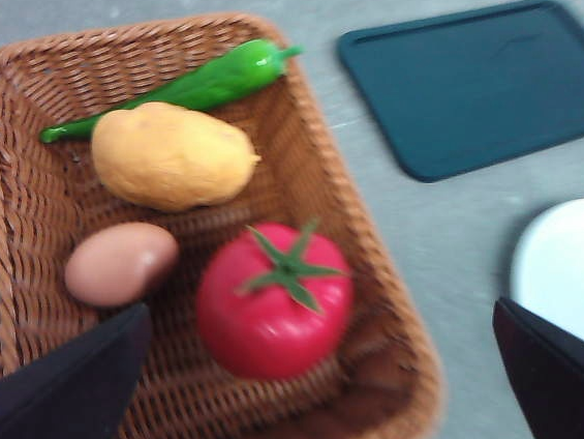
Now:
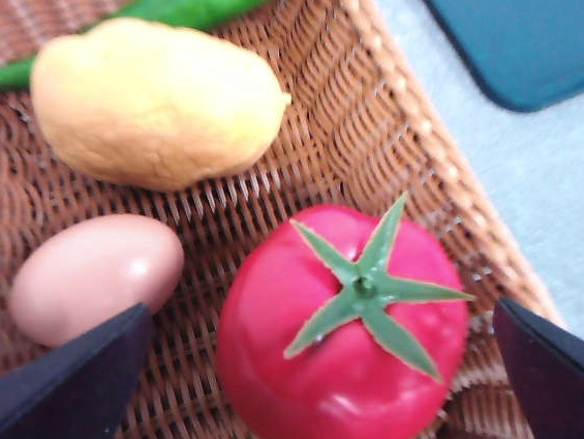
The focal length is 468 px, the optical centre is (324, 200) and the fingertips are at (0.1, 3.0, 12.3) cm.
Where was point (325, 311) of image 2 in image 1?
[263, 277]
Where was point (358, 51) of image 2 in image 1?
[305, 132]
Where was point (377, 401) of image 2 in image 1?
[289, 329]
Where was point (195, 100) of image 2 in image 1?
[197, 154]
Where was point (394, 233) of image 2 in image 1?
[310, 241]
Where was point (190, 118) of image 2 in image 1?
[192, 165]
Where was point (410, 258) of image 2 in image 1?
[318, 255]
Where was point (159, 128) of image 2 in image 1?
[172, 169]
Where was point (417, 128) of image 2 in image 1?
[337, 182]
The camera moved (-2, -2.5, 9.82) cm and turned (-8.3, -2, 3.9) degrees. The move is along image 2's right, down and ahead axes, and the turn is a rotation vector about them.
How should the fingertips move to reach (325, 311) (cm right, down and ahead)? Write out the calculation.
Match in image 1: (263, 277)
Lens distortion: small
Without the rotation = (263, 277) rotated by (8.3, 2, -3.9) degrees = (283, 212)
Disparity in y = 212 - 311 = -99 px
Pixels from centre = 212 - 200 = 12 px
Depth = (focal length * move down - pixels from centre * move ahead) / disparity = (468 * (-2.5) - 12 * 9.82) / (-99) = (-1170 - 117.84) / (-99) = -1287.84 / (-99) = 13.0 cm
Right of the camera = (x - centre x) * depth / focal length = (325 - 324) * 13.0 / 468 = 0.0 cm
Down from the camera = (y - centre y) * depth / focal length = (311 - 200) * 13.0 / 468 = 3.1 cm
From the fingertips = (right, down, depth) - fingertips = (0.0, 3.1, 13.0) - (0.1, 3.0, 12.3) = (-0.1, 0.1, 0.7) cm
Would the fingertips close on that exact spot? maybe
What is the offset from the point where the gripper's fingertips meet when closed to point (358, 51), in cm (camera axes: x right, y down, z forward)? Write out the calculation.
Match in image 1: (305, 132)
Lens distortion: small
Without the rotation = (305, 132) rotated by (8.3, 2, -3.9) degrees = (314, 62)
Disparity in x = 314 - 358 = -44 px
Pixels from centre = 314 - 324 = -10 px
Depth = (focal length * move right - pixels from centre * move ahead) / disparity = (468 * (-2) - (-10) * 9.82) / (-44) = (-936 - (-98.2)) / (-44) = -837.8 / (-44) = 19.0 cm
Right of the camera = (x - centre x) * depth / focal length = (358 - 324) * 19.0 / 468 = 1.4 cm
Down from the camera = (y - centre y) * depth / focal length = (51 - 200) * 19.0 / 468 = -6.0 cm
From the fingertips = (right, down, depth) - fingertips = (1.4, -6.0, 19.0) - (0.1, 3.0, 12.3) = (1.3, -9.0, 6.7) cm
Would the fingertips close on that exact spot? no
